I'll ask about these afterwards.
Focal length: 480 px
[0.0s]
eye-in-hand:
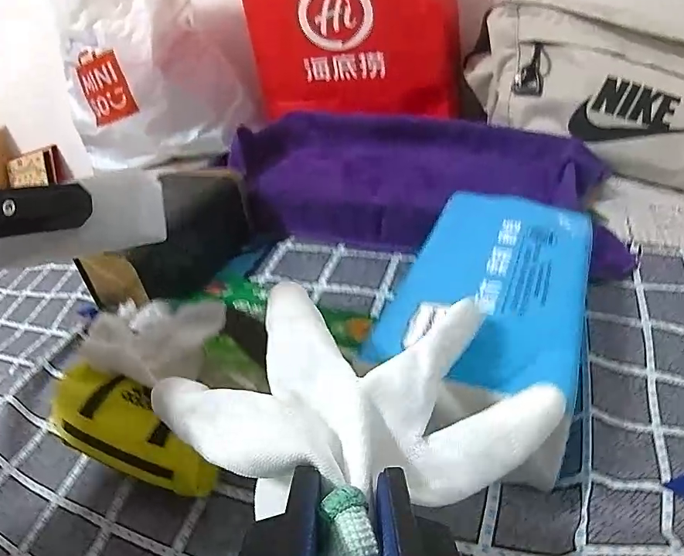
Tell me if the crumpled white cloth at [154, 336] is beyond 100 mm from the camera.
Yes

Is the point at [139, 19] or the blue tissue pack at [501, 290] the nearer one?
blue tissue pack at [501, 290]

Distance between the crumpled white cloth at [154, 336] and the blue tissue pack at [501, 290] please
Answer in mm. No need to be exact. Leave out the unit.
168

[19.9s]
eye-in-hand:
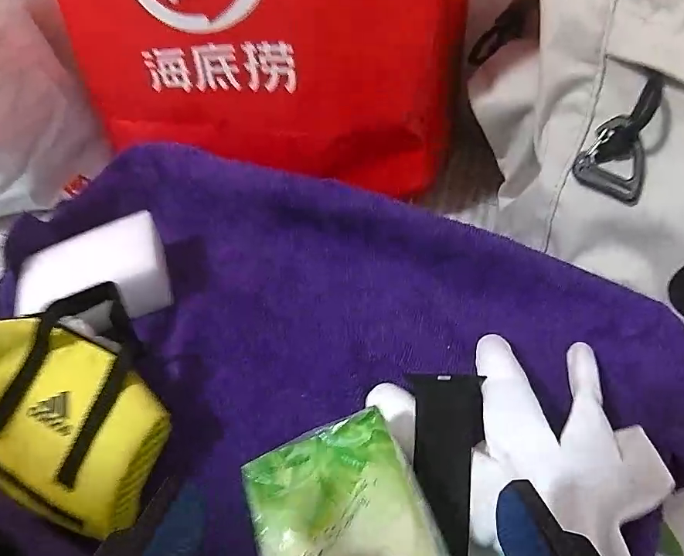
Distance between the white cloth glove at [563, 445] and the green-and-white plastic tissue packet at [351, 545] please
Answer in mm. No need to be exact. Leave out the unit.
83

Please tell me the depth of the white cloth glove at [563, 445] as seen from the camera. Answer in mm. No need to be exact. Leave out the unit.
147

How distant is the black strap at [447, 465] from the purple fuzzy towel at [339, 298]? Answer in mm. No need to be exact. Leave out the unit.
103

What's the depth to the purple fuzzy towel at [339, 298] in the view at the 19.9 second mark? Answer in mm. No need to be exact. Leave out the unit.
231

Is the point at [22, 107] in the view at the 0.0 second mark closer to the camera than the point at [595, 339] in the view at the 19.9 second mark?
No

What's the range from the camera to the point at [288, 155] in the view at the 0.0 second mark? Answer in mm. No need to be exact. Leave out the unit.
523

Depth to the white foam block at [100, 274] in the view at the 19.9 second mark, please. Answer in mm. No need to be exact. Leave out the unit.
211

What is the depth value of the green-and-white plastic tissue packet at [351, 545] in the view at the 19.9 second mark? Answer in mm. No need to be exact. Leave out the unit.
121

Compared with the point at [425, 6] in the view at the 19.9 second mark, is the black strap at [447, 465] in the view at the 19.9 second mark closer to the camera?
Yes

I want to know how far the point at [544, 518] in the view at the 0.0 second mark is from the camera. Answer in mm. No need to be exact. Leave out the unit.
165

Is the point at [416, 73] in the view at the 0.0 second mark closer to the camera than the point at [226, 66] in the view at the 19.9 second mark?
No

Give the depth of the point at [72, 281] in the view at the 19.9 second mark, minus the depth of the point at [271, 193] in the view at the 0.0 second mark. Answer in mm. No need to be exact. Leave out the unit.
-155

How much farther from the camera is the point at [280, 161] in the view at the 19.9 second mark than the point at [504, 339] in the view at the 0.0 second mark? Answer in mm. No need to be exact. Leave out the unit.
89

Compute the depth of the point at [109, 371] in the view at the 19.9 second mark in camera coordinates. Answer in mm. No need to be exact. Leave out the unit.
177

